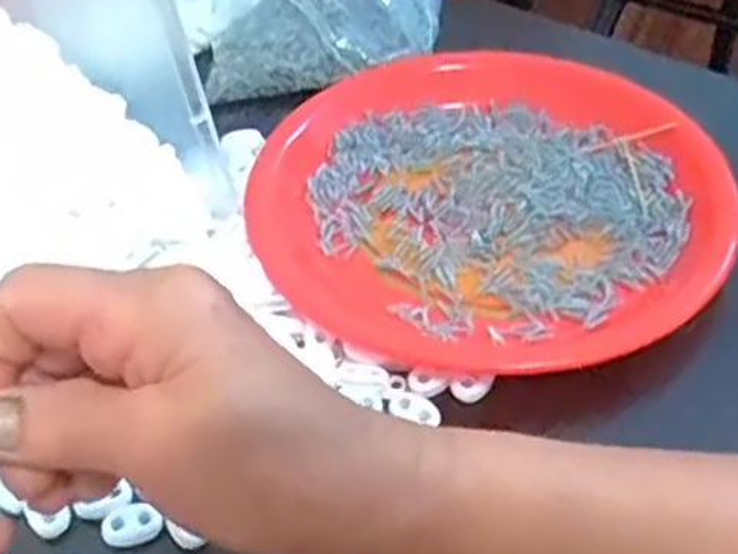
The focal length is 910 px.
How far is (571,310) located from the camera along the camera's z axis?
16.23 inches

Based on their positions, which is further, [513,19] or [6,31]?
[513,19]

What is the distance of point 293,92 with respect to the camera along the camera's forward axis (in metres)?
0.54

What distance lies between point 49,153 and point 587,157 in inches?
10.69

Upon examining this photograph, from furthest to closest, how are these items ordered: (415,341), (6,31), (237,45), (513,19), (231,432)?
(513,19) > (237,45) > (6,31) > (415,341) > (231,432)

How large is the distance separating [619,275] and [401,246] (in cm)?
10.4

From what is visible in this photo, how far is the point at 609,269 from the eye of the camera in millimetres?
429

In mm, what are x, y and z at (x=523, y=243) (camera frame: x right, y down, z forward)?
(75, -16, 440)

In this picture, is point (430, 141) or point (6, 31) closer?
point (6, 31)

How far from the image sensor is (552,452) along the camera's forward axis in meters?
0.28

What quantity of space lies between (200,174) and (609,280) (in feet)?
0.65

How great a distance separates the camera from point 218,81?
1.783 feet

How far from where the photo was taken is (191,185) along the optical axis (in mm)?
432

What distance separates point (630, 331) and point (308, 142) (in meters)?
0.20

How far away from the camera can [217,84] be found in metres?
0.54

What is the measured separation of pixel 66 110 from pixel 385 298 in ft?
0.59

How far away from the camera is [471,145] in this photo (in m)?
0.50

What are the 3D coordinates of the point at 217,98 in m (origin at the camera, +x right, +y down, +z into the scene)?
(-0.091, -0.108, 0.547)

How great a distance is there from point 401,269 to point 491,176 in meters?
0.08

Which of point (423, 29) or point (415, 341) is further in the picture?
point (423, 29)

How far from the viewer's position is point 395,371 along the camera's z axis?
388 millimetres

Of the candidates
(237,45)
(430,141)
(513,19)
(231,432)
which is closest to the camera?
(231,432)

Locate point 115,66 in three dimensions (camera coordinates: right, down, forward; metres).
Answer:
(-0.122, -0.101, 0.434)
